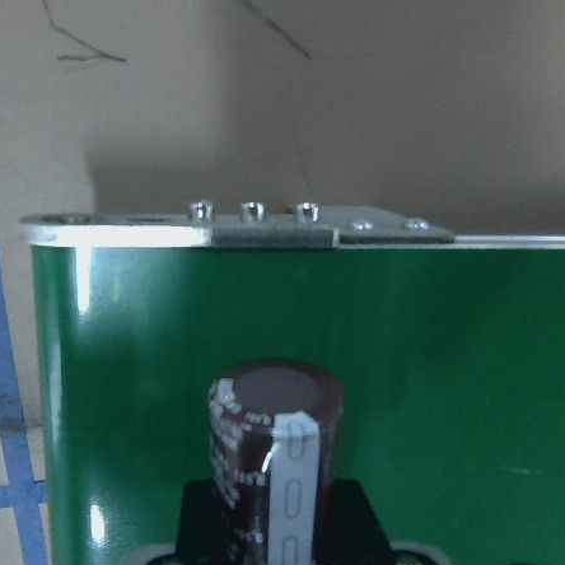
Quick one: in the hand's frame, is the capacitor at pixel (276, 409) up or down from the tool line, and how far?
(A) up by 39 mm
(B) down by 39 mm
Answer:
A
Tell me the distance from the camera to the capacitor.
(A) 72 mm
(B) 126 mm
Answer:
B
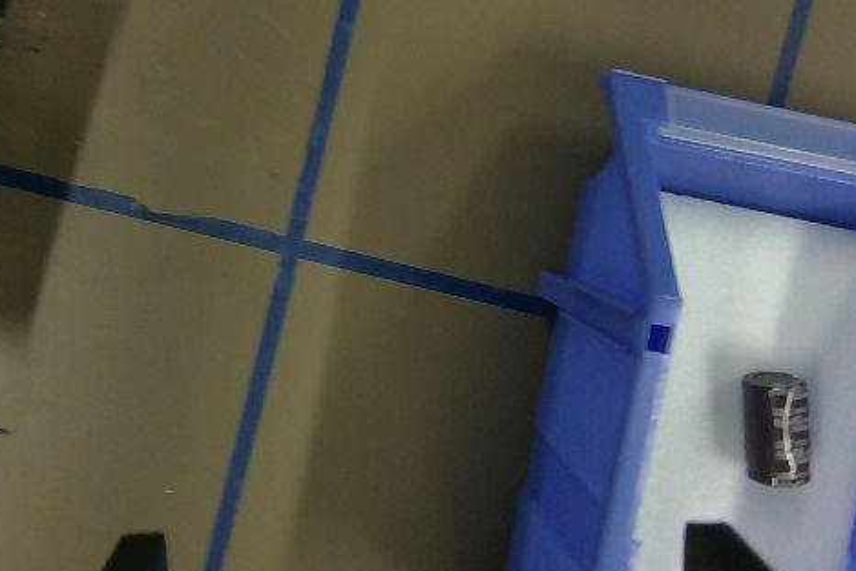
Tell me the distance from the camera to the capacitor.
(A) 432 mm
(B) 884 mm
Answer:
A
